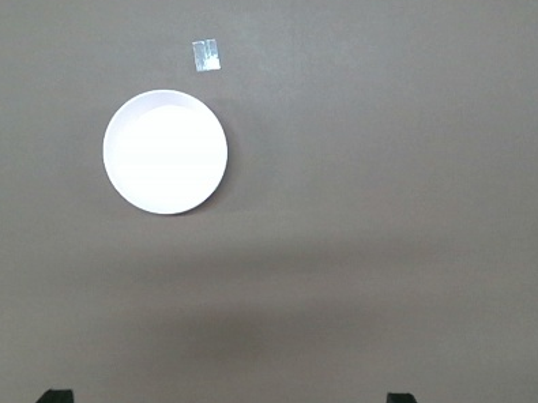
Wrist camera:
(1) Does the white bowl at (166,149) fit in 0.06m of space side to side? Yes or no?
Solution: No
